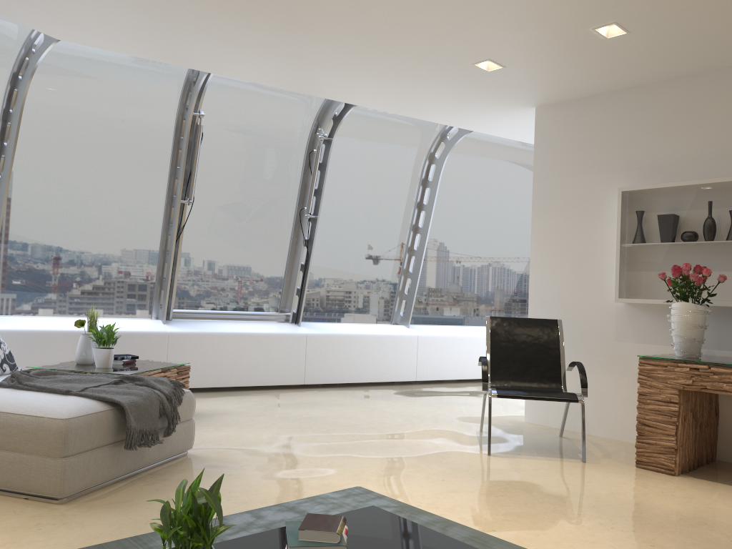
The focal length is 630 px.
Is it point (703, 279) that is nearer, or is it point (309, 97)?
point (703, 279)

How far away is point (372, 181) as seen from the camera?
302 inches

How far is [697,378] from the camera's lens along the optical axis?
13.2 feet

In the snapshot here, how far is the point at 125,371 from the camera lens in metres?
4.80

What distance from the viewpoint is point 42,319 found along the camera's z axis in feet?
20.0

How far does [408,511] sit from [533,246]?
331 cm

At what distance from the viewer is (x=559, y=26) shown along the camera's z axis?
13.7 ft

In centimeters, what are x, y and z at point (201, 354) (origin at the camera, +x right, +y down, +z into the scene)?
(-171, 83, 659)

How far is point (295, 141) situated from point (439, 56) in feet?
8.71

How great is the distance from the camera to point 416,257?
318 inches

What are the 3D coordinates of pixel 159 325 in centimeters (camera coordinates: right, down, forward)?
(-213, 53, 652)

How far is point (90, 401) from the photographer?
3.37 metres

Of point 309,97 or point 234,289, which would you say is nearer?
point 309,97

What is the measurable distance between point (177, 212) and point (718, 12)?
4.84 m

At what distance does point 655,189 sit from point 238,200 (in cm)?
418

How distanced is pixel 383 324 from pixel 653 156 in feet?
13.7

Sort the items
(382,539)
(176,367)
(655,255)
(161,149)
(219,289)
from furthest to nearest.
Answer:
(219,289), (161,149), (176,367), (655,255), (382,539)

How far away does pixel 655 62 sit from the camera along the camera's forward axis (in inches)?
185

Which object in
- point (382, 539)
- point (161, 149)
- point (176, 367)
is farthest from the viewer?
point (161, 149)

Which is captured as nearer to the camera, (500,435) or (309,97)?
(500,435)

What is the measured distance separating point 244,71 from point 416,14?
179cm

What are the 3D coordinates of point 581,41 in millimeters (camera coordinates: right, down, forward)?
(1491, -1615, 4386)

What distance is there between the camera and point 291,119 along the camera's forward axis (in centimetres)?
689
